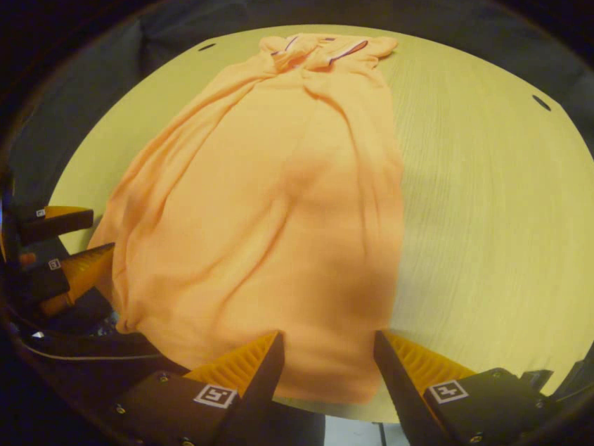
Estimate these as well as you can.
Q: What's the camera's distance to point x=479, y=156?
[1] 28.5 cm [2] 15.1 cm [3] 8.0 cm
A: 2
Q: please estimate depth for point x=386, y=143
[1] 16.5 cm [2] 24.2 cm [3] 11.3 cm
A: 1
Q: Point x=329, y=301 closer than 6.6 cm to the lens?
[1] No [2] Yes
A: 1
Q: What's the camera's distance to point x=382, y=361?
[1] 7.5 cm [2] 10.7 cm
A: 2
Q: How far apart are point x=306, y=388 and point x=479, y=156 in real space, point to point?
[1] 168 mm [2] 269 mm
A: 2
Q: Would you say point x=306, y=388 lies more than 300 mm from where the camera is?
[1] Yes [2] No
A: 2
